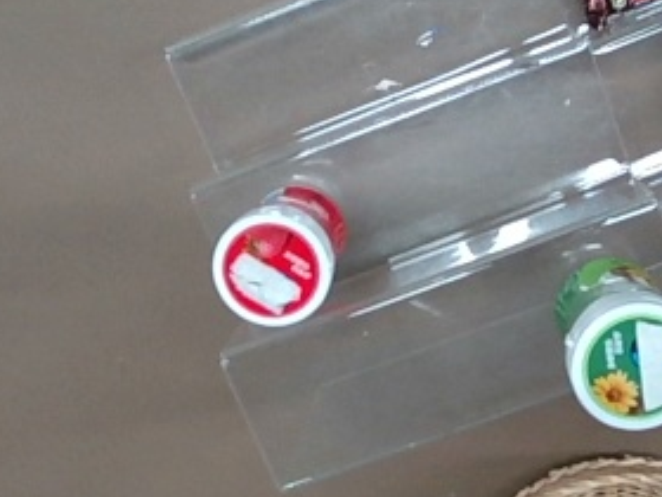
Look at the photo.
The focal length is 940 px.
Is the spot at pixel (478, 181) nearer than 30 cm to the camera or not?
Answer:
nope
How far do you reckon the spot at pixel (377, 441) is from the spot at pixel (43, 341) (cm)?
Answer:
about 24.5 cm
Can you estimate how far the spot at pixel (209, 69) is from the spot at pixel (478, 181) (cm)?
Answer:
about 17.6 cm
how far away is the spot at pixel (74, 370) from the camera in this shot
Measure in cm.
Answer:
about 63.9 cm
